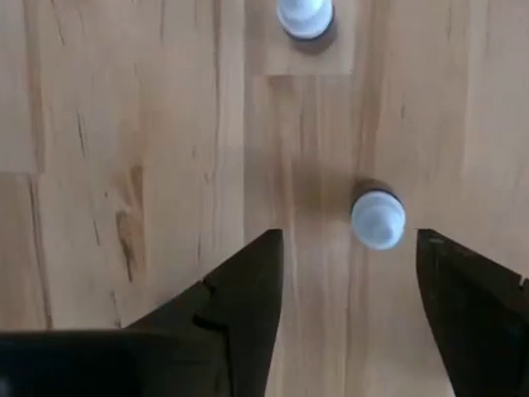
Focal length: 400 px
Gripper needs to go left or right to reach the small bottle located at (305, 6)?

Left

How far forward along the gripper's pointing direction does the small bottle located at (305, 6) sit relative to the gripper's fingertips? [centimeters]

~2.9 cm

